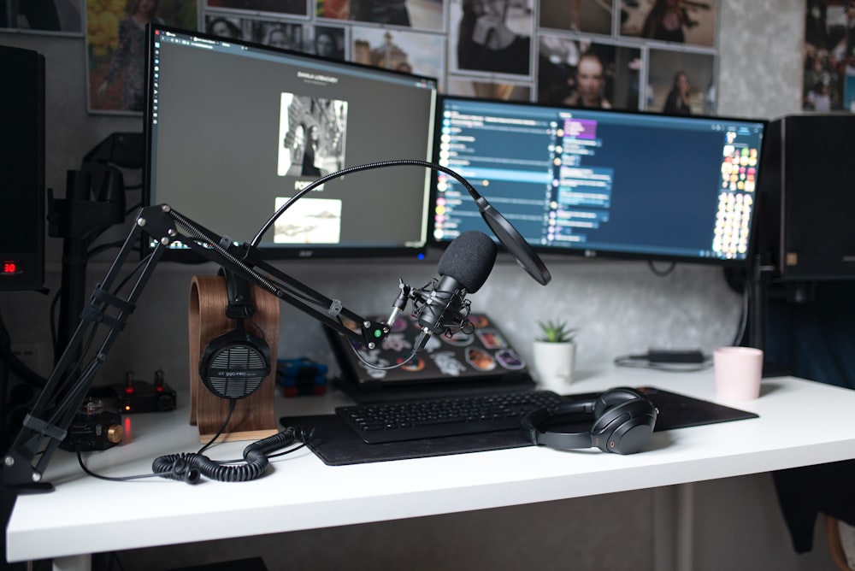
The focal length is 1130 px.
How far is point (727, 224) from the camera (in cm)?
240.7
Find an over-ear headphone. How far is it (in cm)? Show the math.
Position in the image: (607, 426)
Opposite edges: (523, 430), (655, 416)
Apparent size = √((655 − 523)² + (430 − 416)²) = 133 px
Physical size ≈ 20.6 cm
Distance from the camera = focal length × physical size / apparent size = 1130 × 20.6 / 133 = 175.0 cm
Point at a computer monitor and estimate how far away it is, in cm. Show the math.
Position in the image: (601, 179)
Opposite edges: (437, 161), (755, 194)
Apparent size = √((755 − 437)² + (194 − 161)²) = 320 px
Physical size ≈ 67.2 cm
Distance from the camera = focal length × physical size / apparent size = 1130 × 67.2 / 320 = 237.3 cm
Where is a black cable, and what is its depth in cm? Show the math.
Position in the image: (217, 467)
Opposite edges: (84, 471), (311, 437)
Apparent size = √((311 − 84)² + (471 − 437)²) = 230 px
Physical size ≈ 33.5 cm
Distance from the camera = focal length × physical size / apparent size = 1130 × 33.5 / 230 = 164.6 cm
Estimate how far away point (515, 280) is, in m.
2.543
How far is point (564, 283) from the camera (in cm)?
260.5
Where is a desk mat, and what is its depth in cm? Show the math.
Position in the image: (362, 452)
Opposite edges: (283, 425), (755, 415)
Apparent size = √((755 − 283)² + (425 − 415)²) = 472 px
Physical size ≈ 76.4 cm
Distance from the camera = focal length × physical size / apparent size = 1130 × 76.4 / 472 = 182.9 cm
